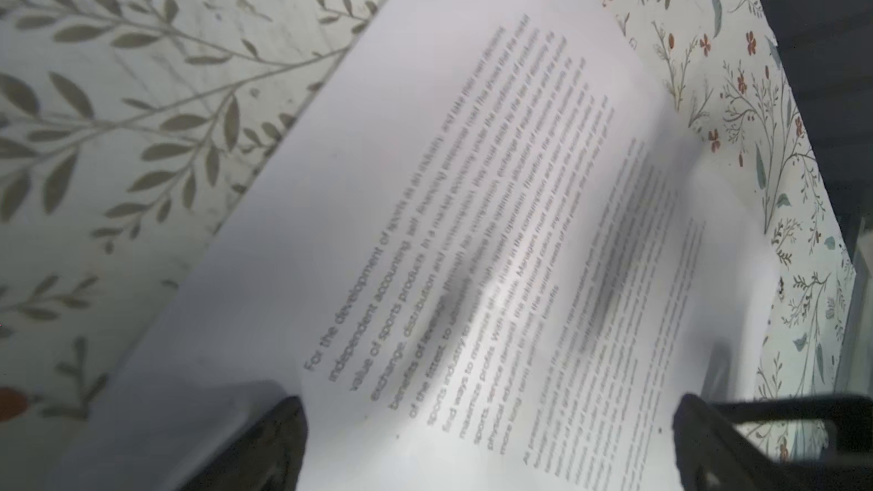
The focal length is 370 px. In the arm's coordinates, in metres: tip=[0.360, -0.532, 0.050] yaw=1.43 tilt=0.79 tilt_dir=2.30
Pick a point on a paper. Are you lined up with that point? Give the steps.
Paper: at (485, 266)
Spot straight below the gripper: (432, 383)
Gap right in the picture ≈ 0.019 m
Gap up in the picture ≈ 0.034 m
Picture right, in the arm's axes = (cos(yaw), sin(yaw)) = (cos(1.43), sin(1.43)) = (0.140, 0.990)
Picture up, in the arm's axes = (-sin(yaw), cos(yaw)) = (-0.990, 0.140)
Move = gap right * picture right + gap up * picture up = 0.019 * (0.140, 0.990) + 0.034 * (-0.990, 0.140) = (-0.031, 0.024) m
Goal = tip + move = (0.360, -0.532) + (-0.031, 0.024) = (0.329, -0.508) m
Distance to move = sqrt((-0.031)^2 + 0.024^2) = 0.039 m
Lined up (within 0.02 m)? 0.039 >= 0.02, so no
